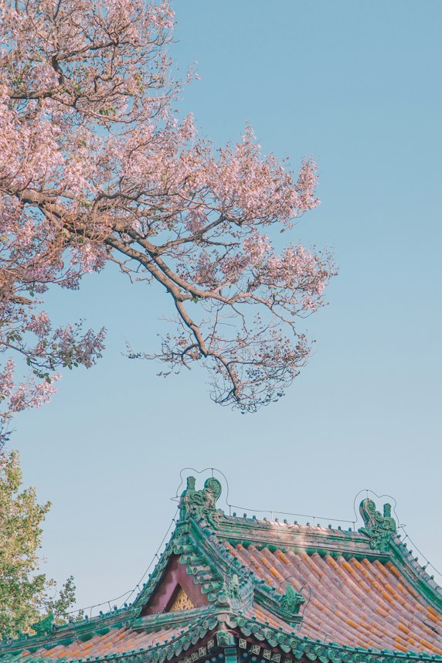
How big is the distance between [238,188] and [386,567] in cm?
820

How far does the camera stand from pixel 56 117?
16680 millimetres

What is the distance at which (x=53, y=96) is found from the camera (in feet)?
54.0

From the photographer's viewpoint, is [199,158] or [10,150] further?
[199,158]

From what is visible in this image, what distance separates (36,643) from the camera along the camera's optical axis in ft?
68.3

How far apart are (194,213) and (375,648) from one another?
673 cm

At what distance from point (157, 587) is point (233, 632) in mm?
4328

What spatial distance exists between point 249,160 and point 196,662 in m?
7.22

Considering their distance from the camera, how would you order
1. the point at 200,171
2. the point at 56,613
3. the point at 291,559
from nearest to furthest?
the point at 200,171 → the point at 291,559 → the point at 56,613

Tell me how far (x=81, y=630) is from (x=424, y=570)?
618 cm

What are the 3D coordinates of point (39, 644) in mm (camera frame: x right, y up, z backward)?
(-3140, -5413, -20823)

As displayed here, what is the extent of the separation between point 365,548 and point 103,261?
8.36m

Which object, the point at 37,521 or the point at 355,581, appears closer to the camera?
the point at 355,581

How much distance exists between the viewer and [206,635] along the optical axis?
629 inches

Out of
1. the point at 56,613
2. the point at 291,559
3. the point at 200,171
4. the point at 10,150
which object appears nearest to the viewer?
the point at 10,150

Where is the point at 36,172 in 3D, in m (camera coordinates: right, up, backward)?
(-2.23, 1.92, -15.08)

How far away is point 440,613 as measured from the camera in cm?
2039

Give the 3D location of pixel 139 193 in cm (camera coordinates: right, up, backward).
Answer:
(-112, 190, -1709)

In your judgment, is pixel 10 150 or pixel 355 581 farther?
pixel 355 581

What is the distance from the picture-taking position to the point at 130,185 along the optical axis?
1710 cm

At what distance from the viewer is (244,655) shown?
16.2 meters

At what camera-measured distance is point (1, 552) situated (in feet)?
113

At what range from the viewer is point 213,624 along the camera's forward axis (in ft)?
51.6
